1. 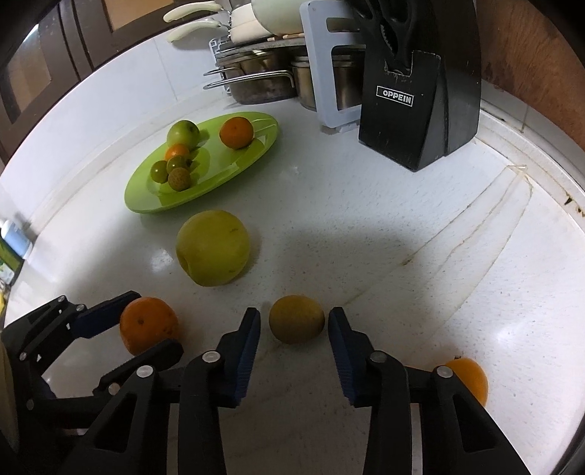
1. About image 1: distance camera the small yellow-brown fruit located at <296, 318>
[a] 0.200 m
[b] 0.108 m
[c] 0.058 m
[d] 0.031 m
[b]
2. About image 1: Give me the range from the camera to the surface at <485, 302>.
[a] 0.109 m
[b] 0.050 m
[a]
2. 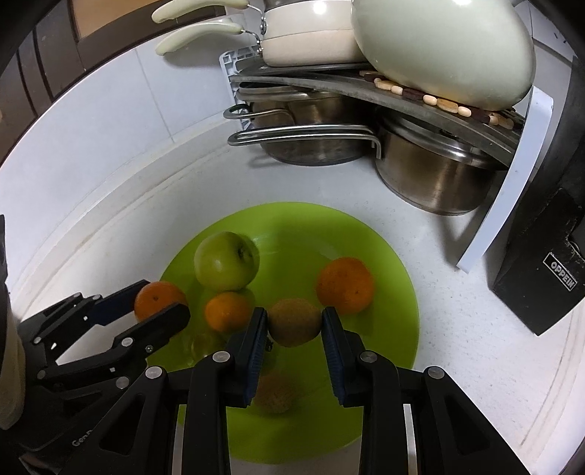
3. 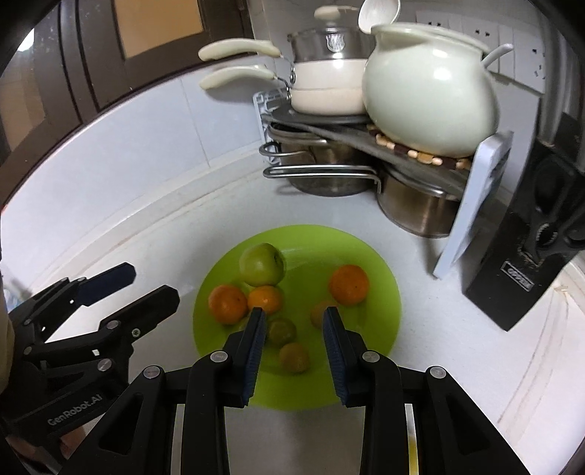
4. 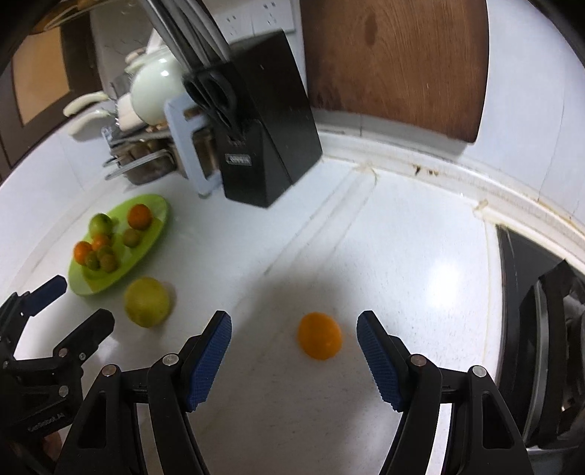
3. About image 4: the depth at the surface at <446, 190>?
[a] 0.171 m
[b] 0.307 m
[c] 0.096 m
[b]
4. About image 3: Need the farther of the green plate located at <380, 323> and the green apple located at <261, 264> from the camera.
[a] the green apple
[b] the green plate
[a]
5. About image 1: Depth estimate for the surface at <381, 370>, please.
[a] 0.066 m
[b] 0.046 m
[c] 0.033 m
[a]
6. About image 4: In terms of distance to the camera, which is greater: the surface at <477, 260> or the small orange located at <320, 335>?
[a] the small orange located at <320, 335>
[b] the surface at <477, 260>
[b]
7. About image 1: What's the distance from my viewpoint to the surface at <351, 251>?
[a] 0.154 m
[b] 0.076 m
[a]
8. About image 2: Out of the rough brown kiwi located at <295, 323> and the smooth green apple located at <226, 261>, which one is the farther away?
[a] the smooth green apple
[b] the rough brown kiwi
[a]
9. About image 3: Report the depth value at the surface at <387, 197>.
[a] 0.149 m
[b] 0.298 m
[b]
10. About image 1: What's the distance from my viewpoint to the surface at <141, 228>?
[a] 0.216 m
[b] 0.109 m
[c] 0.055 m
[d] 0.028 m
[a]
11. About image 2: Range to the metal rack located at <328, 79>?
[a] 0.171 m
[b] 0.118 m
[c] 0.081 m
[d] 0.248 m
[a]
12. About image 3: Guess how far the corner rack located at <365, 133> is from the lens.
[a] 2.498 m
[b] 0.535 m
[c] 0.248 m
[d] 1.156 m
[c]
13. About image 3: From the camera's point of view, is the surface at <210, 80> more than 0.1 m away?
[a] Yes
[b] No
[a]
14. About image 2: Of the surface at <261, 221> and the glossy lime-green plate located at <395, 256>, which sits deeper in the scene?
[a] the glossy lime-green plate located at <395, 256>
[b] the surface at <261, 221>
[b]
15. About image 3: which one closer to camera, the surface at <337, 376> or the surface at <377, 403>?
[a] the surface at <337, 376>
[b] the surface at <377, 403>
[b]
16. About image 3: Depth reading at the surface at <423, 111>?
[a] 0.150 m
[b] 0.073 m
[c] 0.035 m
[a]
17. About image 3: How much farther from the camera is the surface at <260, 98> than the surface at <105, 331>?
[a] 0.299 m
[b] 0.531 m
[a]
